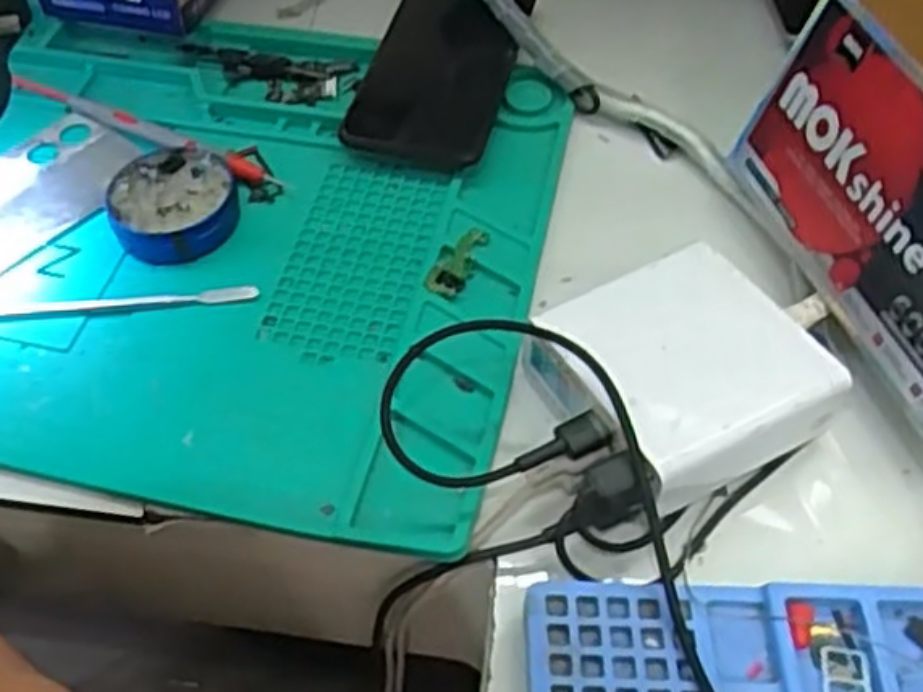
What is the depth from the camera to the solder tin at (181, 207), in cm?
47.6
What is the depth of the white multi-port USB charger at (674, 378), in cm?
38.4
